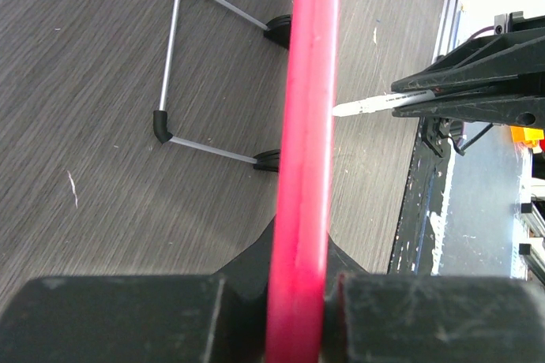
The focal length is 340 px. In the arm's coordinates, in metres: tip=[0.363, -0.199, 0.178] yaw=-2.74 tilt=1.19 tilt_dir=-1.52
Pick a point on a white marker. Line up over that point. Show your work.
White marker: pixel (381, 102)
Going straight down, the gripper lands at: (163, 232)
Offset right in the picture ≈ 0.082 m
Offset up in the picture ≈ 0.081 m
Picture right, in the arm's axes = (cos(yaw), sin(yaw)) = (cos(-2.74), sin(-2.74)) = (-0.920, -0.391)
Picture up, in the arm's axes = (-sin(yaw), cos(yaw)) = (0.391, -0.920)
Move = offset right * picture right + offset up * picture up = 0.082 * (-0.920, -0.391) + 0.081 * (0.391, -0.920) = (-0.044, -0.107) m
New position = tip + move = (0.363, -0.199) + (-0.044, -0.107) = (0.319, -0.306) m
Length of the move = sqrt((-0.044)^2 + (-0.107)^2) = 0.116 m
Lined up before the move (within 0.02 m)? 0.116 >= 0.02, so no
